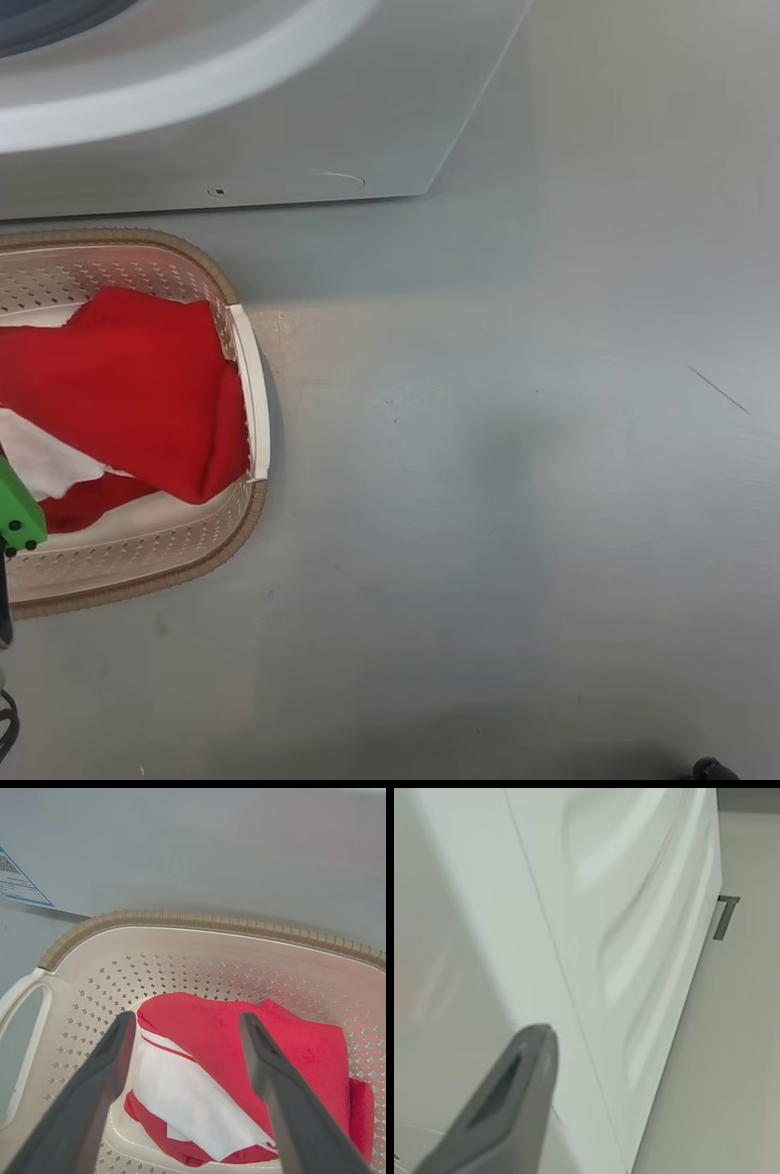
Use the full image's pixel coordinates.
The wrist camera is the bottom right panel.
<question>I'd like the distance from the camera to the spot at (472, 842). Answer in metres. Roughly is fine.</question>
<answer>0.26 metres</answer>
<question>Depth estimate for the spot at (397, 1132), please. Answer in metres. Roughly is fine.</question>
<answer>0.43 metres</answer>
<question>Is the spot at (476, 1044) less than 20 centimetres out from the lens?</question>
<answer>no</answer>
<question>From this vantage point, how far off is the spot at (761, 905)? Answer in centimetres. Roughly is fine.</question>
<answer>75 centimetres</answer>
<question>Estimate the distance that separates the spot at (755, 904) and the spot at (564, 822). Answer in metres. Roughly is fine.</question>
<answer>0.46 metres</answer>
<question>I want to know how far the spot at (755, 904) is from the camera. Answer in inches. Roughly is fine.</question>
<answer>30 inches</answer>
